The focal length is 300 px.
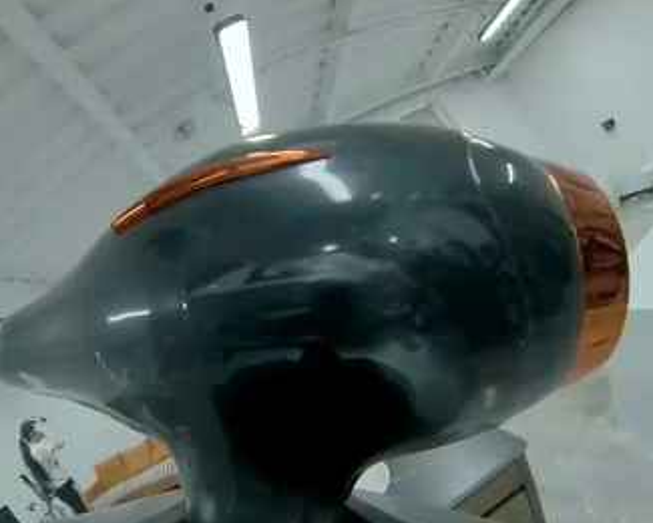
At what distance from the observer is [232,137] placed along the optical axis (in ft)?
9.977

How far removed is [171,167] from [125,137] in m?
0.919

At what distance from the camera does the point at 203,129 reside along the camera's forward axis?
2.628 m

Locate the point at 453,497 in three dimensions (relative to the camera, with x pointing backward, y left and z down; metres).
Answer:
(-0.351, -0.202, 0.333)

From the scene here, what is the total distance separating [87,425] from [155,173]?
3153 millimetres

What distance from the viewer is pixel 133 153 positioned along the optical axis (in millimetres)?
2065

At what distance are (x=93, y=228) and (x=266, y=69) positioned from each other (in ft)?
7.195

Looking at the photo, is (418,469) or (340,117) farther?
(340,117)

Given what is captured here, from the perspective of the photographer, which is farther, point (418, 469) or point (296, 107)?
point (296, 107)

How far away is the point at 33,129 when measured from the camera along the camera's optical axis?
134.9 cm

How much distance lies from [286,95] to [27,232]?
8.866 feet

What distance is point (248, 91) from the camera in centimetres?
211.1

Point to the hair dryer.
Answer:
(328,292)

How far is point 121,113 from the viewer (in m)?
1.821

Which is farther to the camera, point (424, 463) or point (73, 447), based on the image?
point (73, 447)

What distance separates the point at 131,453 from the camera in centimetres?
262.9

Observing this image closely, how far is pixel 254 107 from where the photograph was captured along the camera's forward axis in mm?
2323

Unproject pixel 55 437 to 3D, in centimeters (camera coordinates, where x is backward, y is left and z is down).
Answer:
(-249.9, 344.1, 205.8)
